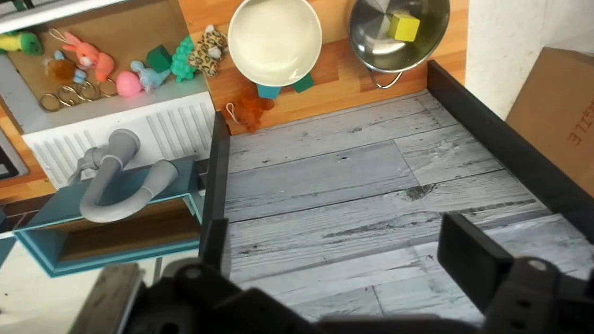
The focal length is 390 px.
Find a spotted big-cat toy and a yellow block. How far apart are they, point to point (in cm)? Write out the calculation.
Spotted big-cat toy: at (207, 51), depth ~ 53.8 cm
Yellow block: at (403, 27), depth ~ 53.1 cm
Gap in the image plane ~ 27.1 cm
Depth gap = 53.8 - 53.1 = 0.7 cm
Total distance = sqrt(gap in the image plane**2 + depth gap**2) = sqrt(27.1**2 + 0.7**2) = 27.1 cm
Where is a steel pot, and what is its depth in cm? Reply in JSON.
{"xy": [398, 58], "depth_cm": 55.2}
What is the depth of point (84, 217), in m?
0.48
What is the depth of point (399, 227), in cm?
39.8
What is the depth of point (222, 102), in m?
0.61
